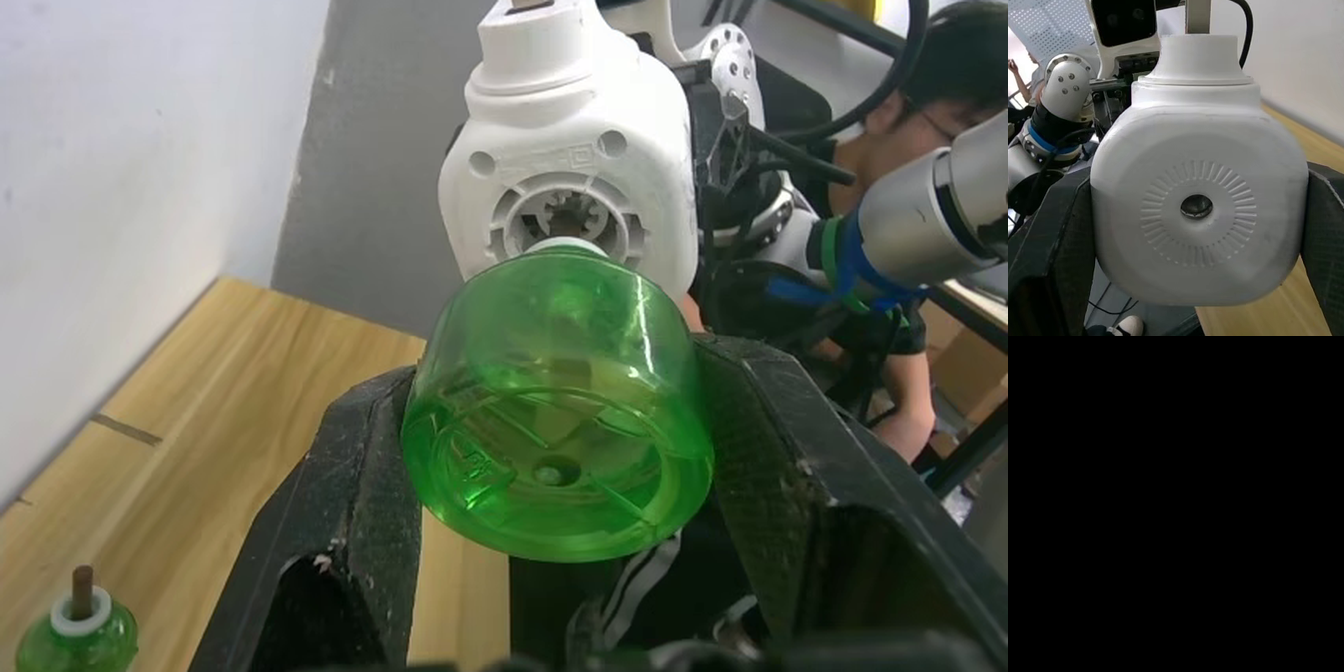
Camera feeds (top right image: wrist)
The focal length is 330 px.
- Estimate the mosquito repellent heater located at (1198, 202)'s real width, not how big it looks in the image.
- 5.5 cm
